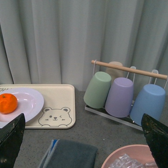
How far forward along the gripper's pointing direction does the cup rack near (117,66) sit relative to the gripper's fingertips in centimeters?

37.1 centimeters.

How far do I need to slide sideways to line up with the cup rack near (117,66) in centimeters?

15.9 centimeters to the right.

